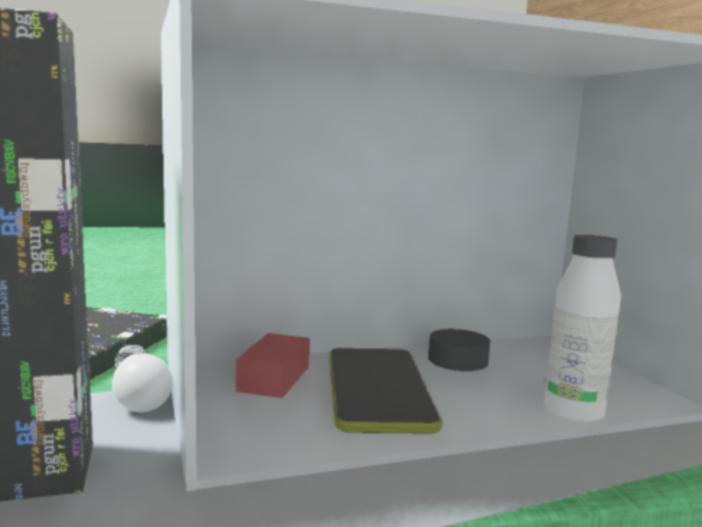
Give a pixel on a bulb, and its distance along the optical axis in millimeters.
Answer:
[140, 380], 434 millimeters

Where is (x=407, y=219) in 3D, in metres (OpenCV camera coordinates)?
(0.053, -0.041, 0.585)

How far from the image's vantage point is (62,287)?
1.061ft

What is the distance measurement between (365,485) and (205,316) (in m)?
0.235

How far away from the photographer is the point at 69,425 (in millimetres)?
339

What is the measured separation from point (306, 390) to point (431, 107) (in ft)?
0.922

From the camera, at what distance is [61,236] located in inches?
12.54

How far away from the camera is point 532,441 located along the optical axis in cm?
43.3

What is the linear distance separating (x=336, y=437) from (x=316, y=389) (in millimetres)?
82

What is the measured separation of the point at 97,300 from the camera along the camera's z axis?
29.71 inches

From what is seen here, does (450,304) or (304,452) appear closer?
(304,452)

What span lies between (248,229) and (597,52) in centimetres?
30.9

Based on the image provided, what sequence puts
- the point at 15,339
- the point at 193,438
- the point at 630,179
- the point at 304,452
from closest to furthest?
the point at 15,339 < the point at 193,438 < the point at 304,452 < the point at 630,179

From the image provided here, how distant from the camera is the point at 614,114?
58.2 cm

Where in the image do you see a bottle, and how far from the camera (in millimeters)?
(584, 331), 449 millimeters

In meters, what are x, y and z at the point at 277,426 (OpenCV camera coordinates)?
(-0.051, 0.114, 0.428)

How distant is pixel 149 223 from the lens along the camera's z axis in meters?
1.352

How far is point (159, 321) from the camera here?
0.612 metres

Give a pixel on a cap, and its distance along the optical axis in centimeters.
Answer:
(459, 350), 54.7 centimeters

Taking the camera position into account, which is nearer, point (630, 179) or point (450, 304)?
point (630, 179)

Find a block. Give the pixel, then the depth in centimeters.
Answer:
(273,365), 47.2 centimeters
